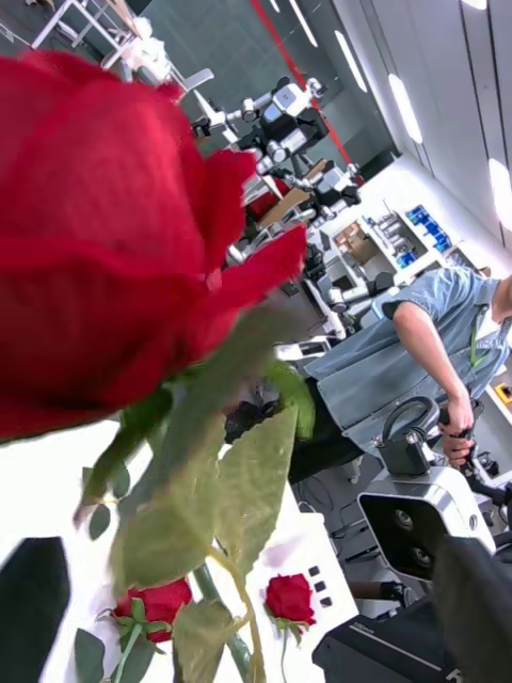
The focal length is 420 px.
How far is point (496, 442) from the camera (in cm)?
404.6
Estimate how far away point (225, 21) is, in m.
4.294
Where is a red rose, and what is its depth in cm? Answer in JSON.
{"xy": [165, 603], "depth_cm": 50.6}
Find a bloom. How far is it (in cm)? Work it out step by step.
Position in the image: (292, 599)
Endpoints: (265, 603), (309, 599)
Apparent size = √((309 − 265)² + (603 − 599)²) = 44 px
Physical size ≈ 6.9 cm
Depth = focal length × physical size / apparent size = 420 × 6.9 / 44 = 65.9 cm
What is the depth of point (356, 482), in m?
3.557
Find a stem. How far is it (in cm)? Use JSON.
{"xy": [138, 630], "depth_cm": 48.0}
